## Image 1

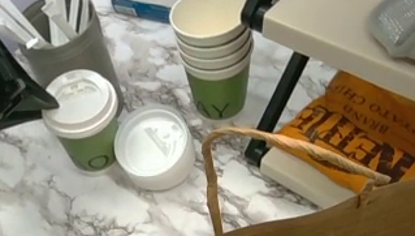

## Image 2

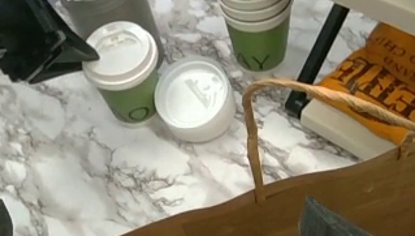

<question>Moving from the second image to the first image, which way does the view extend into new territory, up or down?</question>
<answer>up</answer>
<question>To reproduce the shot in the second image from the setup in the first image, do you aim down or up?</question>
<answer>down</answer>
